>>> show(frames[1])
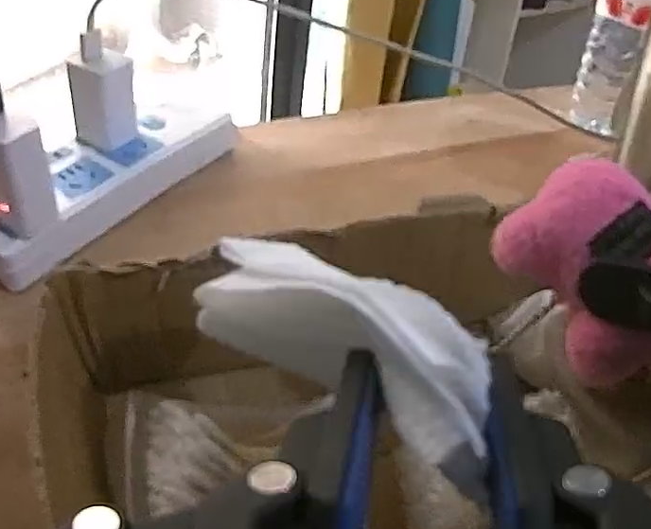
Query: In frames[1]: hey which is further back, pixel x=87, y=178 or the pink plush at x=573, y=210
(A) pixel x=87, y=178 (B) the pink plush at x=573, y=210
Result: (A) pixel x=87, y=178
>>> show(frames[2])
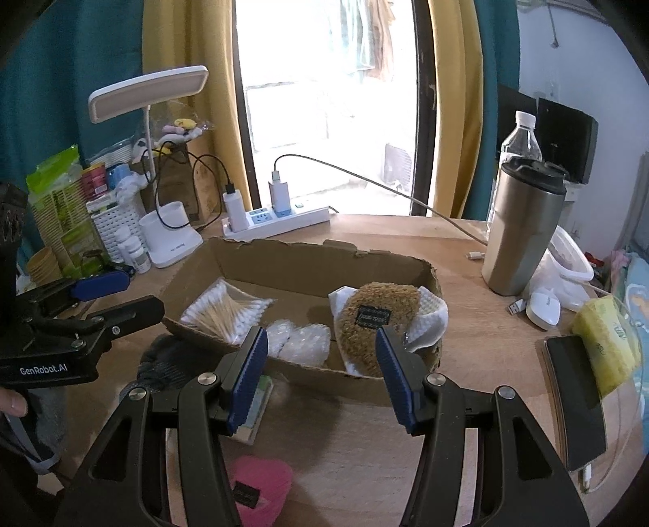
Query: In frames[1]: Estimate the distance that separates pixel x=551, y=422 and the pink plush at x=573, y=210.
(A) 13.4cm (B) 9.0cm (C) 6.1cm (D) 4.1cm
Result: (B) 9.0cm
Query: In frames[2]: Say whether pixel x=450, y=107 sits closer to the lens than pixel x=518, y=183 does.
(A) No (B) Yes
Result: (A) No
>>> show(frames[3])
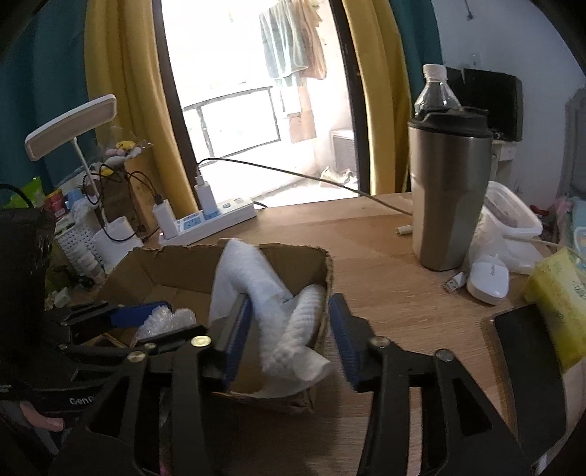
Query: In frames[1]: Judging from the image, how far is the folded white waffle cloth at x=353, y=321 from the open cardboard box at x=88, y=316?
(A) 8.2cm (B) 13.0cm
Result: (B) 13.0cm
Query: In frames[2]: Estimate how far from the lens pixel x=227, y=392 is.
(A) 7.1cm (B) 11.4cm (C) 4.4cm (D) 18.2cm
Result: (A) 7.1cm
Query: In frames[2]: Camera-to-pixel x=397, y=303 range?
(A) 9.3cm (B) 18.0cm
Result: (B) 18.0cm
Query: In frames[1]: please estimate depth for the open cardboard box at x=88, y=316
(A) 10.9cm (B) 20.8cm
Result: (B) 20.8cm
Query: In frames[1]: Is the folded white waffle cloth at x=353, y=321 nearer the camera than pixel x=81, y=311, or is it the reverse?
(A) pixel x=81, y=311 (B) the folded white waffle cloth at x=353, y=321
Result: (B) the folded white waffle cloth at x=353, y=321
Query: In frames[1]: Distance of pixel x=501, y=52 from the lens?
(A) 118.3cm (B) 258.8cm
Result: (A) 118.3cm
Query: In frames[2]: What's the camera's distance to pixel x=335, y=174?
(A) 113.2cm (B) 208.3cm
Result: (B) 208.3cm
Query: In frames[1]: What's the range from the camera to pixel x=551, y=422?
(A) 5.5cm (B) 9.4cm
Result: (B) 9.4cm
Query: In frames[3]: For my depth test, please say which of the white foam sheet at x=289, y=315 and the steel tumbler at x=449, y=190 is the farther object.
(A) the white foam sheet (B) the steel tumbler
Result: (B) the steel tumbler
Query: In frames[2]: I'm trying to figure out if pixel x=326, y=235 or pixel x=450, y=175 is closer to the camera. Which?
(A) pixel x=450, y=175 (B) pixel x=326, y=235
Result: (B) pixel x=326, y=235
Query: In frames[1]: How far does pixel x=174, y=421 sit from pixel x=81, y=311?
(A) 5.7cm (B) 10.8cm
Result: (A) 5.7cm
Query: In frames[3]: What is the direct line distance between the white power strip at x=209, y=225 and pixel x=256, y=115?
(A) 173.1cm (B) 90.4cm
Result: (A) 173.1cm
